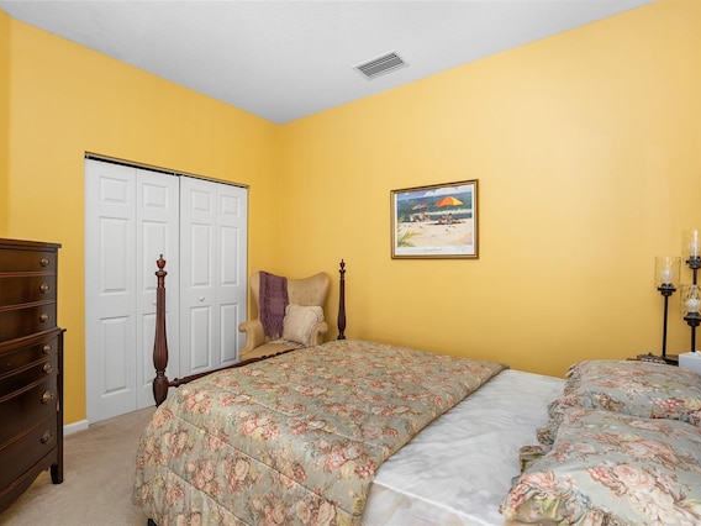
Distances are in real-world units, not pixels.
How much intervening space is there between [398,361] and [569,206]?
5.39ft

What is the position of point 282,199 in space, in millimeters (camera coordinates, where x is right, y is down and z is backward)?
(-814, -749, -4392)

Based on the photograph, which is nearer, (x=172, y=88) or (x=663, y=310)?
(x=663, y=310)

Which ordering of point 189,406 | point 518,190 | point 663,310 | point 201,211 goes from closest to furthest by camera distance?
1. point 189,406
2. point 663,310
3. point 518,190
4. point 201,211

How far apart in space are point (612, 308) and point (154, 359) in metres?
2.86

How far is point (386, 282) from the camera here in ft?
11.7

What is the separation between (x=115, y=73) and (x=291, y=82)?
144 cm

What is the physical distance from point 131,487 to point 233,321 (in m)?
1.97

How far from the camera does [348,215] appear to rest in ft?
12.6

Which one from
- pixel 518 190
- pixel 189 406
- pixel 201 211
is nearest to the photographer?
pixel 189 406

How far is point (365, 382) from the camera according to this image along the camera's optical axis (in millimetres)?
1862

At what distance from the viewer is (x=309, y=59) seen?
301 centimetres

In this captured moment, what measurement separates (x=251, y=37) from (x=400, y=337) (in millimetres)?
2723

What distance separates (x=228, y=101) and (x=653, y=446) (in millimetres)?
4021

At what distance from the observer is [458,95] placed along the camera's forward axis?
10.4ft

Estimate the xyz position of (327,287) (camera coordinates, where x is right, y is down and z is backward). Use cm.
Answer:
(-24, 25, -383)

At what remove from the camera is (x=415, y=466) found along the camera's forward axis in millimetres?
1182

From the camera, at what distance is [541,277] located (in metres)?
2.82

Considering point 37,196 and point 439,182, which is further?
point 439,182

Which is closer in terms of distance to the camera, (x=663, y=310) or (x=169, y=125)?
(x=663, y=310)

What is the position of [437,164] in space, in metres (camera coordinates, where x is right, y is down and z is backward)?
(0.75, -0.85, -3.28)

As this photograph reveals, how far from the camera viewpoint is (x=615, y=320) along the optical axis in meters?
2.56

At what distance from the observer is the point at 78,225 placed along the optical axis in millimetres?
2757
